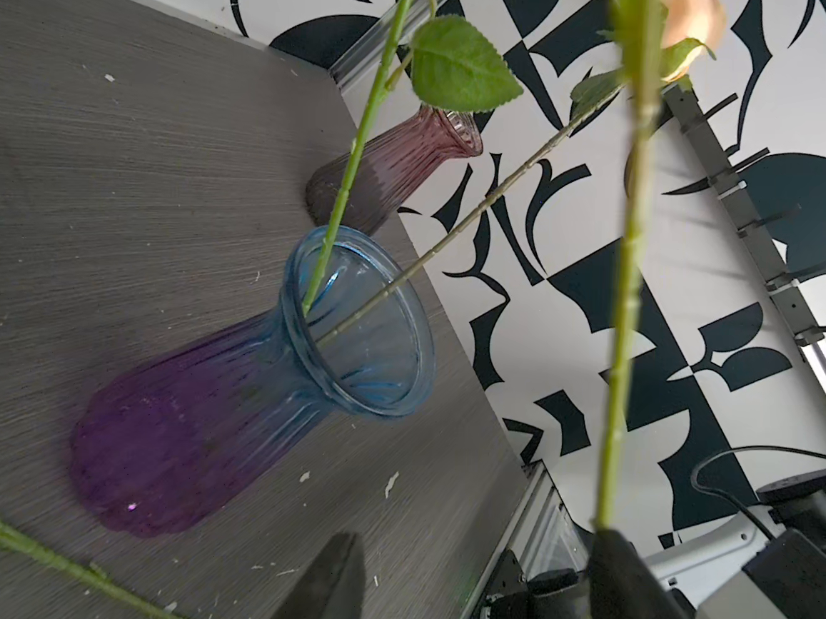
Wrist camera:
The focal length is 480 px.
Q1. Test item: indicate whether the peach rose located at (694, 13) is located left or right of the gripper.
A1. The peach rose located at (694, 13)? right.

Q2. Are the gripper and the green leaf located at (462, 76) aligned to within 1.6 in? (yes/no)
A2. No

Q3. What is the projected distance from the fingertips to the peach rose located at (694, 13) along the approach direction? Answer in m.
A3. 0.249 m.

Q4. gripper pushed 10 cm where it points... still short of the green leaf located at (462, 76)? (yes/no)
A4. Yes

